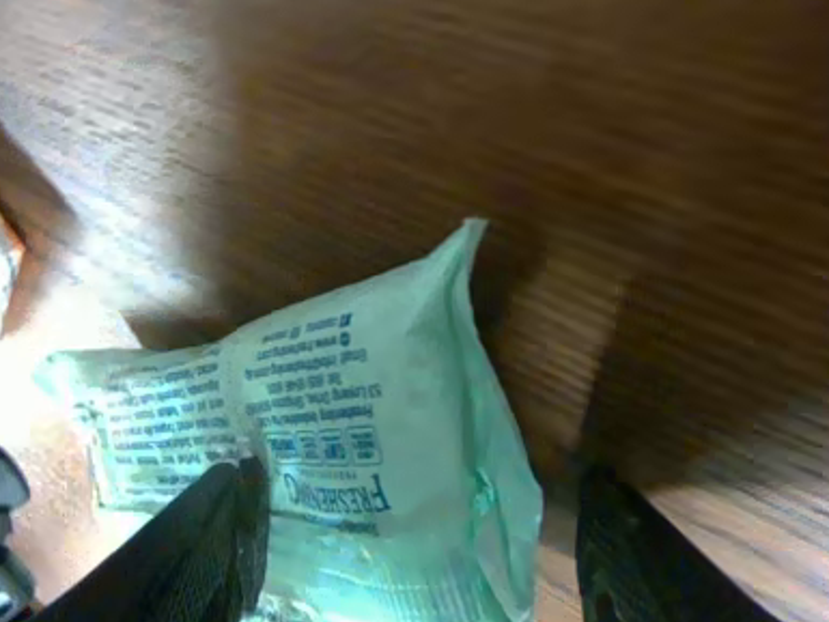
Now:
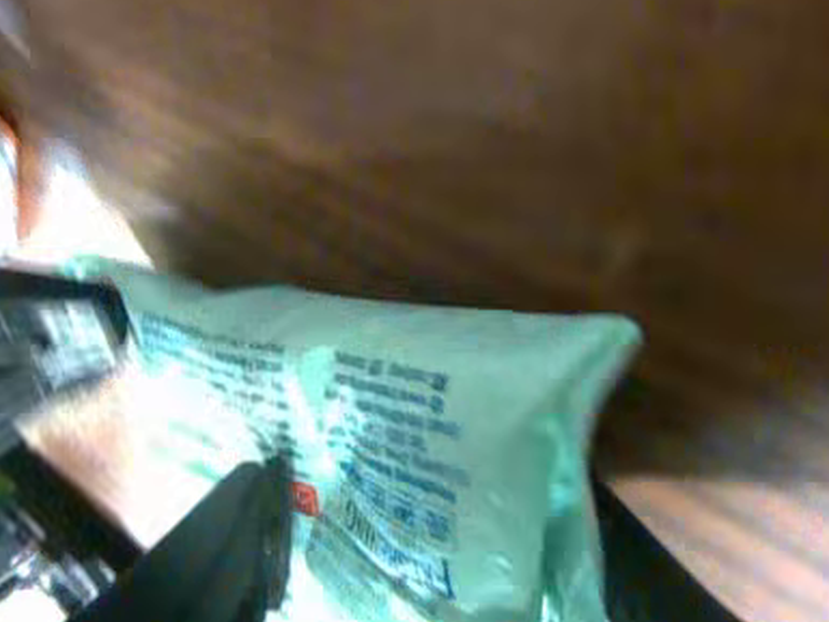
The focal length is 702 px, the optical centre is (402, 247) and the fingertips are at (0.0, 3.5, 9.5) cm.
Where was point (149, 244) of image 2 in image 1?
[142, 336]
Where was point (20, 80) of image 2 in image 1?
[32, 196]
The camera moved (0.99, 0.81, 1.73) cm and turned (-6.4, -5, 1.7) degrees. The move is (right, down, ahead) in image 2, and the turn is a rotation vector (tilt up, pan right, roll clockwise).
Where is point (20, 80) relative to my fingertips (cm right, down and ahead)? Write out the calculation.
In image 1: (32, 196)
Lens distortion: small
With the camera's turn undone = (32, 196) rotated by (6.4, 5, -1.7) degrees = (100, 130)
Parallax in x = 100 − 20 = 80 px
Pixels from centre = 100 − 402 = -302 px
Depth = (focal length × move right − pixels from centre × move ahead) / parallax = (702 × 0.99 − (-302) × 1.73) / 80 = (694.98 − (-522.46)) / 80 = 1217.44 / 80 = 15.2 cm
Right of the camera = (x − centre x) × depth / focal length = (20 − 402) × 15.2 / 702 = -8.3 cm
Down from the camera = (y − centre y) × depth / focal length = (80 − 247) × 15.2 / 702 = -3.6 cm
Offset = (right, down, depth) − fingertips = (-8.3, -3.6, 15.2) − (0.0, 3.5, 9.5) = (-8.3, -7.1, 5.7) cm
If I closed now, would that point be between the fingertips? no
